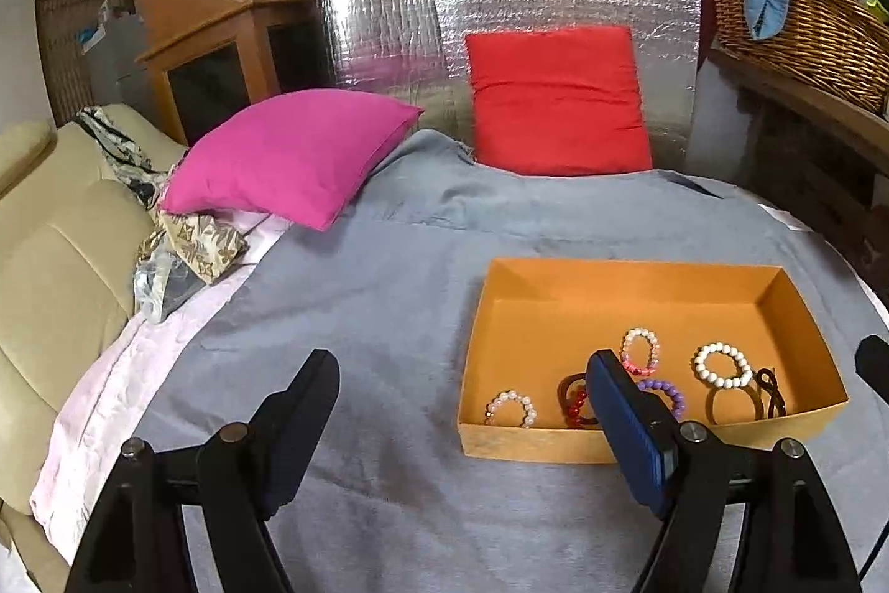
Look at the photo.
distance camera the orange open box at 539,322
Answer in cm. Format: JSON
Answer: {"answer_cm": 40.5}
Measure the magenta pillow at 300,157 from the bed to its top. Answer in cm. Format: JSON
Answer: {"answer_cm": 19.8}
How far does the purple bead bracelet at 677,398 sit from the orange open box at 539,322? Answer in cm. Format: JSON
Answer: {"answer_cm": 17.1}
